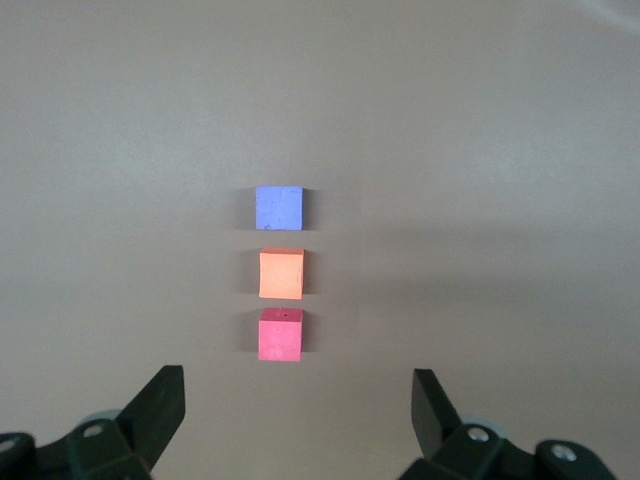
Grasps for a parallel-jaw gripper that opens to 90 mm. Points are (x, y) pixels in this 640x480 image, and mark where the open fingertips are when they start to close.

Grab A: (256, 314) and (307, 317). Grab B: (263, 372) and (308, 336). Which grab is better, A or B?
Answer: A

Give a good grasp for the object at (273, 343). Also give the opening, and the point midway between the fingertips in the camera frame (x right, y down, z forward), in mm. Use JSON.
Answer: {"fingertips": [[255, 332], [307, 333]], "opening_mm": 78, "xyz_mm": [-62, 132, 578]}

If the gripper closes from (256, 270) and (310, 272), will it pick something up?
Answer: Yes

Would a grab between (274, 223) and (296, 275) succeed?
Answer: No

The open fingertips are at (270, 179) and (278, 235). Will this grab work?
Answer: Yes

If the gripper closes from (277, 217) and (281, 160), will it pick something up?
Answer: No

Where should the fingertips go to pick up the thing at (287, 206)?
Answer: [[251, 207], [310, 207]]

